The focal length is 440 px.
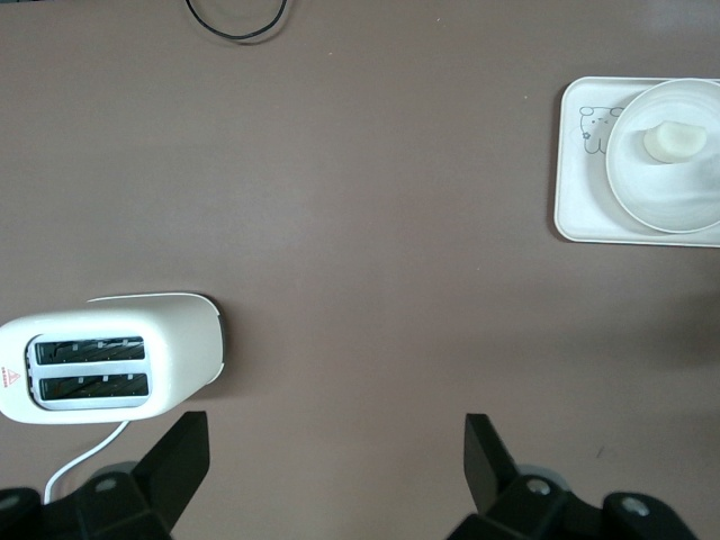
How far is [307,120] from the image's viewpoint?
61.2 cm

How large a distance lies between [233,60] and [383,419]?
555 millimetres

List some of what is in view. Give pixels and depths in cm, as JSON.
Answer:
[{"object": "tray", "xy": [575, 191], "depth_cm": 59.7}]

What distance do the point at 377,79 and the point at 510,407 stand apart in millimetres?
500

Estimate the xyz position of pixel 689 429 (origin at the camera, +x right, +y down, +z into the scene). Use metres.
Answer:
(0.459, 0.218, 0.609)

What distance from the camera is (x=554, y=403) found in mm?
618

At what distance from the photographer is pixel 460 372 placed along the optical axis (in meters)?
0.622

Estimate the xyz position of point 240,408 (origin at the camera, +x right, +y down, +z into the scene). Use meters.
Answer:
(-0.182, 0.198, 0.642)

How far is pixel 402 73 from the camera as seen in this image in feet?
1.975

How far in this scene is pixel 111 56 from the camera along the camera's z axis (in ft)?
2.035

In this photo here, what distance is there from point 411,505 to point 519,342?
28.7cm

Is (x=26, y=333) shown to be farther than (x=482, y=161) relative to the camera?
No

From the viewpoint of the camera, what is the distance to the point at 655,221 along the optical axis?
0.587 meters

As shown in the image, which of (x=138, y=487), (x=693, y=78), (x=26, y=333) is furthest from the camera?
(x=693, y=78)

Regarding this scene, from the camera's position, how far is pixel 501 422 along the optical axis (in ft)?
2.045

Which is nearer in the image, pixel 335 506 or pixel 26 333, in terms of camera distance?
pixel 26 333

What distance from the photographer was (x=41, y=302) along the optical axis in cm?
64.8

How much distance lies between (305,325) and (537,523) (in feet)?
1.814
